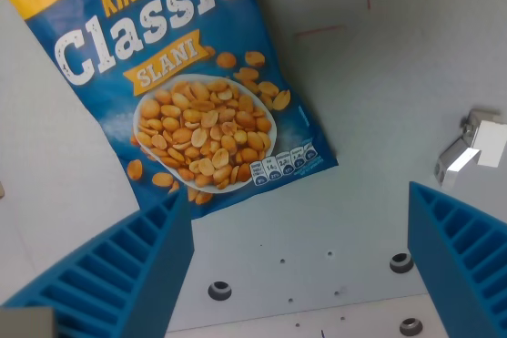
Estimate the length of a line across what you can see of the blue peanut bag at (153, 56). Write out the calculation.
Physical size ≈ 10.4 cm
Edge pixels: (75, 91), (258, 9)
Apparent size = √((258 - 75)² + (91 - 9)²) = 201 px
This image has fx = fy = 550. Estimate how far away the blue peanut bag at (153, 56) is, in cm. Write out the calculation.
Distance = focal length × physical size / apparent size = 550 × 10.4 / 201 = 28.5 cm
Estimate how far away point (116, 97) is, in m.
0.28
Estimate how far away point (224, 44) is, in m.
0.27
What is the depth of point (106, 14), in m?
0.27
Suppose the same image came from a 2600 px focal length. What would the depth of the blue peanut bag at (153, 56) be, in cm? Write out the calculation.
Distance = focal length × physical size / apparent size = 2600 × 10.4 / 201 = 134.5 cm
